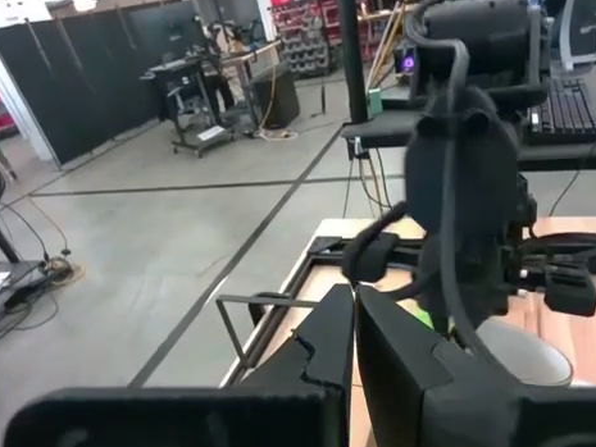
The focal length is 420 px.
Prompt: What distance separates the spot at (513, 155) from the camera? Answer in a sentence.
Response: The spot at (513, 155) sits 0.23 m from the camera.

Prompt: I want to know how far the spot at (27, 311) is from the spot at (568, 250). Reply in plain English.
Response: Straight-line distance, the spot at (27, 311) to the spot at (568, 250): 2.77 m.

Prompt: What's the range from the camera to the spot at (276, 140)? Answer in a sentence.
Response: The distance between the lens and the spot at (276, 140) is 4.34 m.

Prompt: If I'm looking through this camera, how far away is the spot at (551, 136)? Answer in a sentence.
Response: From the lens, the spot at (551, 136) is about 0.94 m away.

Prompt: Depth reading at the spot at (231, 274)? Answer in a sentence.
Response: The spot at (231, 274) lies at roughly 2.36 m from the camera.

